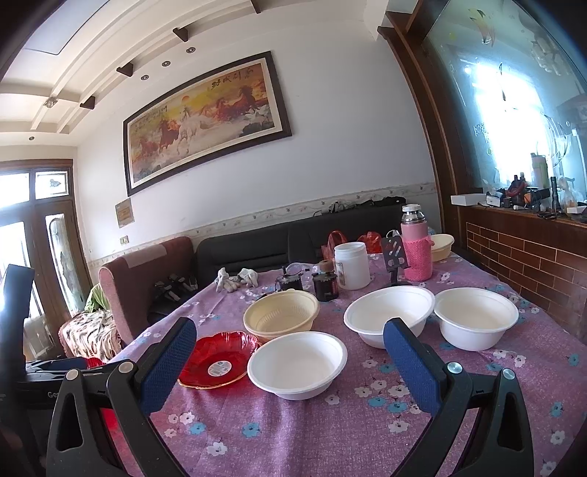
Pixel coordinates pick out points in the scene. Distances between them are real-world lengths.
Between the point at column 309, row 338 and the point at column 433, row 220, the distance is 6.1 feet.
The estimated distance from the point at column 252, row 175 to the point at column 471, row 222 is 5.6 feet.
Of the point at column 309, row 338 and the point at column 229, row 124, the camera is closer to the point at column 309, row 338.
Judging by eye, the point at column 433, row 220 is 5.5 feet from the camera.
